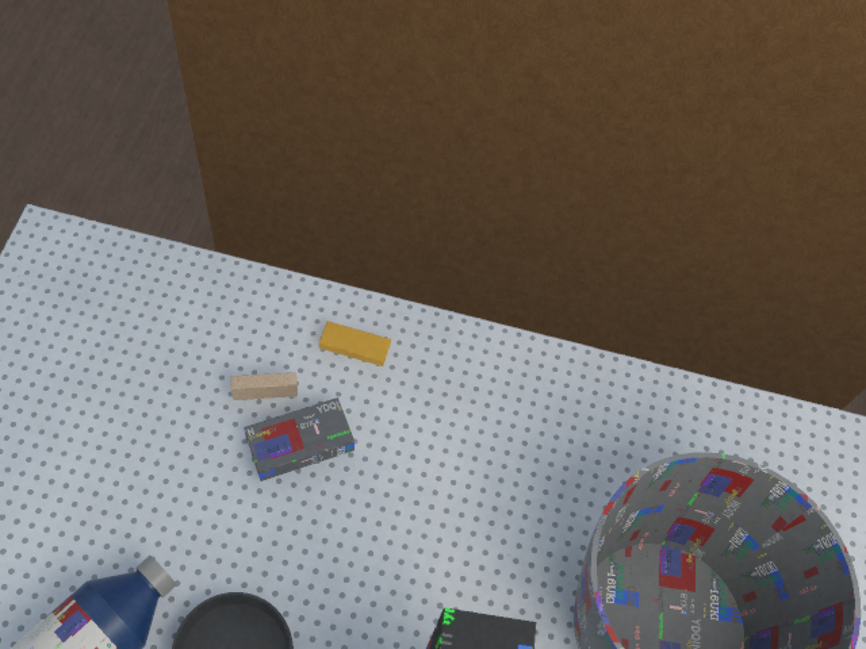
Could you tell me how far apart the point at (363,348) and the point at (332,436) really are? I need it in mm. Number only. 89
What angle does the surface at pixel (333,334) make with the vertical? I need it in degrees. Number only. 90
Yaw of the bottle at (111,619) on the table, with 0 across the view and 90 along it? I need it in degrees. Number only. 47
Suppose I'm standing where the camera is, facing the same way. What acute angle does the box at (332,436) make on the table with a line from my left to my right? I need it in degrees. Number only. 22
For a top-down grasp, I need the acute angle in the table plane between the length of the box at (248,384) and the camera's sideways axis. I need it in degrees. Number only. 6
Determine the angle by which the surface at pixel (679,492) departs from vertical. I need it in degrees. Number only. 7
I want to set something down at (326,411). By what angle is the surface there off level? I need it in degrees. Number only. 0
